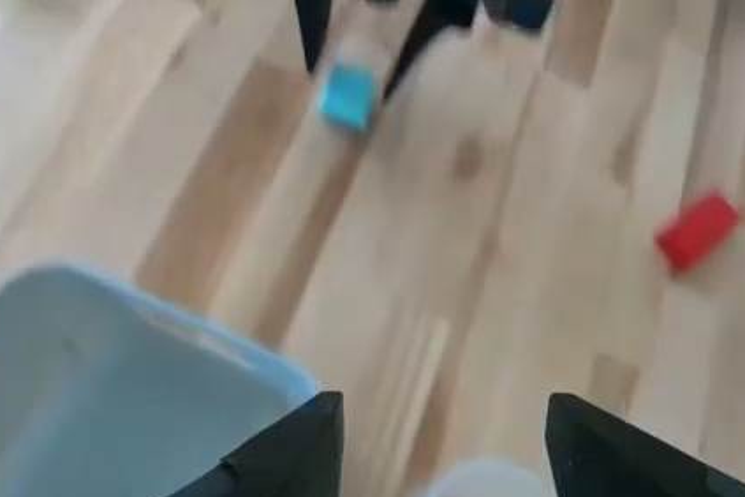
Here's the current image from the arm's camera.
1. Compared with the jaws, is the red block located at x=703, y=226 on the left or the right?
right
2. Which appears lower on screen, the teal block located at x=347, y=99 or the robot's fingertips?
the robot's fingertips
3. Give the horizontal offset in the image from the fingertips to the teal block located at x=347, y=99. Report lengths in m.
left: 0.045 m
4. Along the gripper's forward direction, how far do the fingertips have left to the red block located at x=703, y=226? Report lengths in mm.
283 mm
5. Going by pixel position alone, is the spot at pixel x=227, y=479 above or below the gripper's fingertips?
below
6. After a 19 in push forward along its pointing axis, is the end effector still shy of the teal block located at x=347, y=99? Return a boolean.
false
